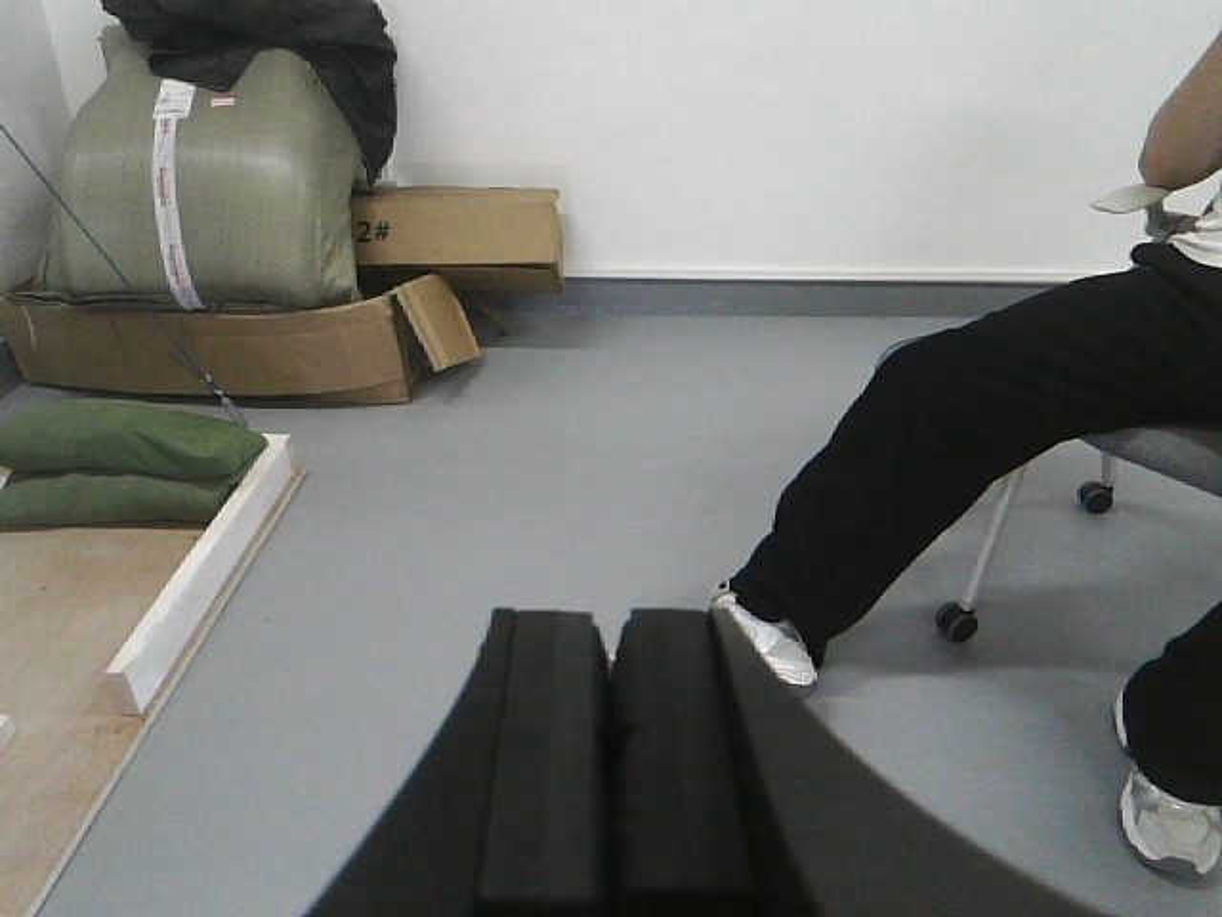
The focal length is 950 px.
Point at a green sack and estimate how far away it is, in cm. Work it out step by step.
Location: (79, 434)
Endpoints: (130, 471), (134, 401)
Span in the image = sqrt((134 - 130)^2 + (471 - 401)^2) = 70 px
Real span: about 12.8 cm
Distance = focal length * real span / span in the image = 950 * 12.8 / 70 = 173.7 cm
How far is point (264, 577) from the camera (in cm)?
158.7
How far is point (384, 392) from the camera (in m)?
2.112
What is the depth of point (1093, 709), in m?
1.323
